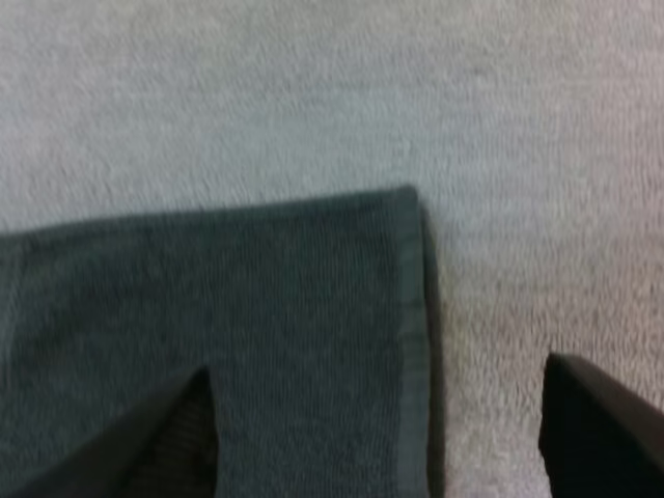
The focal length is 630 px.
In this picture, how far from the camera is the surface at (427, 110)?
0.298 m
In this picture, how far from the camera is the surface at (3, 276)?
0.337 m
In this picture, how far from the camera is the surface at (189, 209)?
0.319 m
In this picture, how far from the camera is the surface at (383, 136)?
0.301 m
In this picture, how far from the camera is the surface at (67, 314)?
0.322 m
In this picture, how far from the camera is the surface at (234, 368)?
0.294 m
